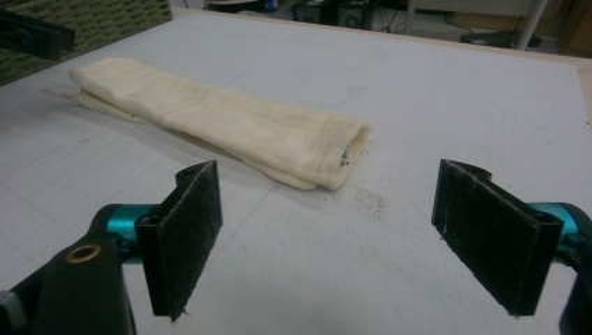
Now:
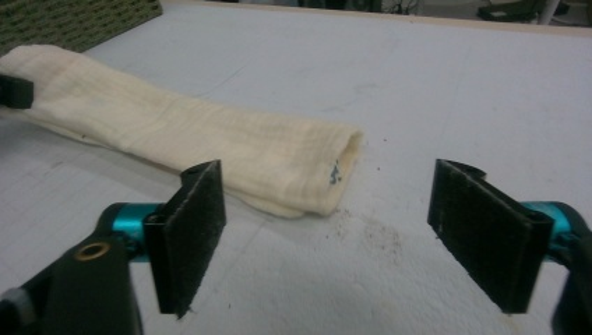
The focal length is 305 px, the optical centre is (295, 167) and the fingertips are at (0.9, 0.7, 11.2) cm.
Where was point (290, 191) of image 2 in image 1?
[307, 166]
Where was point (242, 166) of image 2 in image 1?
[268, 143]
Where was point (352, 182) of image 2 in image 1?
[357, 165]
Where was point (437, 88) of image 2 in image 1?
[418, 93]
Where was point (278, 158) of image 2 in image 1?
[298, 141]
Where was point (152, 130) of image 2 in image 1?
[191, 111]
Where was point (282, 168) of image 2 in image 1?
[301, 149]
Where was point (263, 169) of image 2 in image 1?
[285, 148]
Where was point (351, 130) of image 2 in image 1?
[361, 123]
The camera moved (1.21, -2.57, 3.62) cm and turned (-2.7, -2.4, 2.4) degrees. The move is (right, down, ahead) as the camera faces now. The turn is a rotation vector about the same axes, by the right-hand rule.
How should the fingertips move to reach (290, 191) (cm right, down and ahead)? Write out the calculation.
Same point in image 1: (307, 166)
Lens distortion: small
Corrected for the turn = (307, 166) rotated by (2.7, 2.4, -2.4) degrees = (319, 151)
Shift in y = 151 - 191 = -40 px
Pixels from centre = 151 - 167 = -16 px
Depth = (focal length · move down - pixels from centre · move ahead) / shift = (305 · (-2.57) - (-16) · 3.62) / (-40) = (-783.85 - (-57.92)) / (-40) = -725.93 / (-40) = 18.1 cm
Right of the camera = (x - centre x) · depth / focal length = (290 - 295) · 18.1 / 305 = -0.3 cm
Down from the camera = (y - centre y) · depth / focal length = (191 - 167) · 18.1 / 305 = 1.4 cm
Offset = (right, down, depth) - fingertips = (-0.3, 1.4, 18.1) - (0.9, 0.7, 11.2) = (-1.2, 0.7, 6.9) cm
Would closing now pinch that exact spot? no
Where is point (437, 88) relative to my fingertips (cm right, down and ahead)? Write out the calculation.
Same point in image 1: (418, 93)
Lens distortion: small
Corrected for the turn = (418, 93) rotated by (2.7, 2.4, -2.4) degrees = (431, 71)
Shift in y = 71 - 88 = -17 px
Pixels from centre = 71 - 167 = -96 px
Depth = (focal length · move down - pixels from centre · move ahead) / shift = (305 · (-2.57) - (-96) · 3.62) / (-17) = (-783.85 - (-347.52)) / (-17) = -436.33 / (-17) = 25.7 cm
Right of the camera = (x - centre x) · depth / focal length = (437 - 295) · 25.7 / 305 = 12.0 cm
Down from the camera = (y - centre y) · depth / focal length = (88 - 167) · 25.7 / 305 = -6.7 cm
Offset = (right, down, depth) - fingertips = (12.0, -6.7, 25.7) - (0.9, 0.7, 11.2) = (11.1, -7.4, 14.5) cm
Would closing now pinch that exact spot? no
